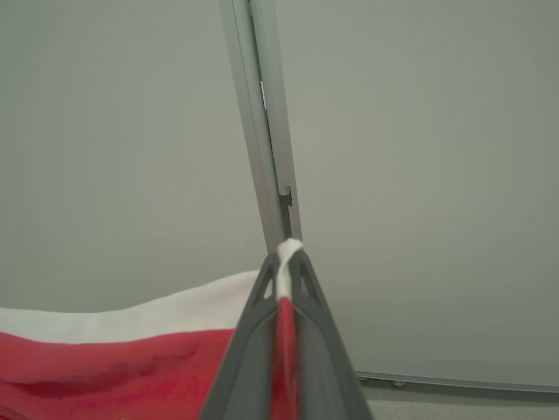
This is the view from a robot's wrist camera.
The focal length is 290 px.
Input: how far away is the point at (128, 227) from the point at (328, 143)
Report lengths in centimetres.
Output: approx 42.9 centimetres
Input: Is the point at (477, 342) or is the point at (128, 227) the farther one from the camera?
Output: The more distant is the point at (128, 227).
Input: The point at (328, 143) — depth (centimetres)?
Output: 43.6 centimetres, roughly.
Input: I need the actual distance from the point at (92, 27) to the point at (527, 343), not the on-screen one. Report lengths in centimetres.
Output: I'd say 88.4 centimetres.
Input: Compared with the point at (527, 343), is the point at (404, 125) closer to the camera? Yes or no?
Output: Yes.
Input: How far away from the viewer does the point at (92, 27) sit (centimetres)?
Output: Depth: 45.9 centimetres.
Input: Compute the depth of the point at (510, 282) in camera coordinates. Report lengths in centimetres.
Output: I'd estimate 43.9 centimetres.
